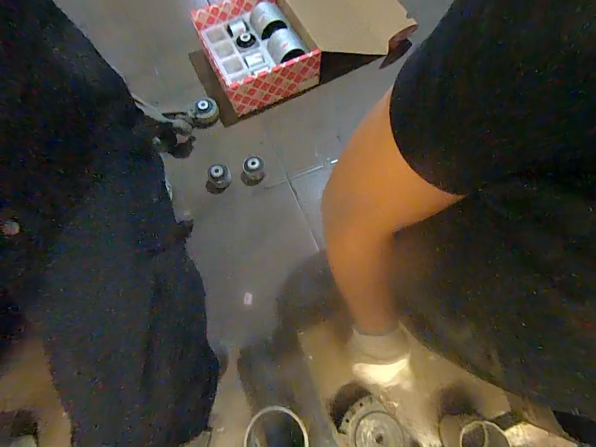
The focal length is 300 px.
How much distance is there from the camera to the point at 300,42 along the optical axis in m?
0.677

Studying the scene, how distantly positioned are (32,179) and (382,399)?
0.696 m

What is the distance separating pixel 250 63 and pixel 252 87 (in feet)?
0.276

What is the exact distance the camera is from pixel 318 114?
780 millimetres

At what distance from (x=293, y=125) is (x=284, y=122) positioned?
2.7 cm

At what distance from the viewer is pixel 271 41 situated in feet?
2.247

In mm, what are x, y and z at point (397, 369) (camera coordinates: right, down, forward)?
(146, 213, 437)

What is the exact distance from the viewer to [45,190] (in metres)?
0.512

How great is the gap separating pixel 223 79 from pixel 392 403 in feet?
2.310

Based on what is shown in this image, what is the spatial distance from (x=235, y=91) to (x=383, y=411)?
68.3cm

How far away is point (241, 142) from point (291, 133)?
13.5cm

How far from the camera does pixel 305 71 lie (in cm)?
67.7

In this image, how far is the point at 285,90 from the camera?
70.1cm

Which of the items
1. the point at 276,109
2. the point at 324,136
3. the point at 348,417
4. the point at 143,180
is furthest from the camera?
the point at 324,136

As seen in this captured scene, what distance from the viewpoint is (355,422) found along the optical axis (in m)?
0.486

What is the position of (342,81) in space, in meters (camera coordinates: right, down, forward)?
(0.109, -0.349, 0.735)

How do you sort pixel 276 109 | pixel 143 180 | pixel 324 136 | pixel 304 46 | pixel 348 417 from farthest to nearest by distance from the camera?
pixel 324 136
pixel 276 109
pixel 304 46
pixel 143 180
pixel 348 417

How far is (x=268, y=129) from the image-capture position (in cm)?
76.3

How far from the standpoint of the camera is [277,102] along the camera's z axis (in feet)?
2.373

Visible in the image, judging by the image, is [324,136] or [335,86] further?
[324,136]

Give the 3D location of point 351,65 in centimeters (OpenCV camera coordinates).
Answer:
(12.7, -37.6, 71.1)

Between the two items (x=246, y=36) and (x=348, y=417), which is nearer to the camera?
(x=348, y=417)

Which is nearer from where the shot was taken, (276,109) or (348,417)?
(348,417)
